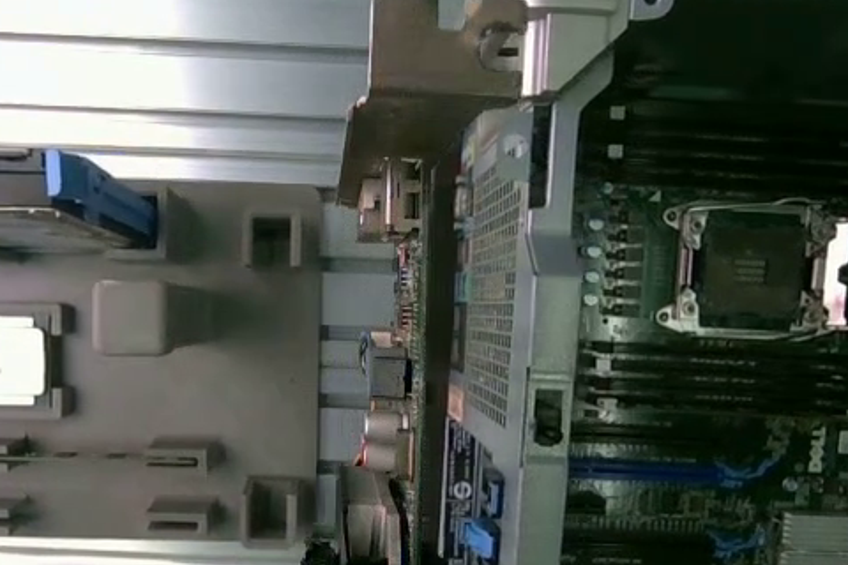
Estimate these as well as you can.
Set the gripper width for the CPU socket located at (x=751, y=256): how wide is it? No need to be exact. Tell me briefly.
Just about 3 in.
